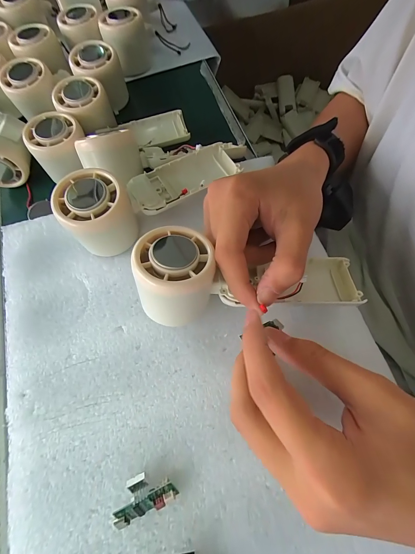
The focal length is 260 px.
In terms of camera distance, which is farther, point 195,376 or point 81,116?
point 81,116

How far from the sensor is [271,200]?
17.2 centimetres

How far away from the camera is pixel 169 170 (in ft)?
0.825

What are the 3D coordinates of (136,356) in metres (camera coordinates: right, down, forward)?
(-0.054, 0.061, 0.201)

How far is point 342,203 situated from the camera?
241mm

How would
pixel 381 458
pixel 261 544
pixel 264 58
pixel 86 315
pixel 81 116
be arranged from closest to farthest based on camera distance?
pixel 381 458
pixel 261 544
pixel 86 315
pixel 81 116
pixel 264 58

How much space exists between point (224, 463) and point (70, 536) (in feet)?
0.338

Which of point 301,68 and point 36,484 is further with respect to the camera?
point 301,68

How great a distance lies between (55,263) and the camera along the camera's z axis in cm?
24.1

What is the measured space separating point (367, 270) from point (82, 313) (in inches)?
12.16

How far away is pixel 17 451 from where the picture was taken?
0.180 metres

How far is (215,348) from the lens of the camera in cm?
20.1

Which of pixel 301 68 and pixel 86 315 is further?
pixel 301 68

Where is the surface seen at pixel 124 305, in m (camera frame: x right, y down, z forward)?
(-0.069, 0.024, 0.220)

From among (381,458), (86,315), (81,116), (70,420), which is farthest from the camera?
(81,116)

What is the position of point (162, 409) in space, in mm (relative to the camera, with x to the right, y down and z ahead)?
(-31, 93, 185)

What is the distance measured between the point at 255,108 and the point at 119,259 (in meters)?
0.660

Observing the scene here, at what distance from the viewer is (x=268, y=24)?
58.7 centimetres

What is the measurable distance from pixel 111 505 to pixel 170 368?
0.089 metres

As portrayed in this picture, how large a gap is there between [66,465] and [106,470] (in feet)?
0.092

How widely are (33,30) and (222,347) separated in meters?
0.448

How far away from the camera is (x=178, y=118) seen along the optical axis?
0.996ft

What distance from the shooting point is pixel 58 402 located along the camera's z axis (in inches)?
7.53
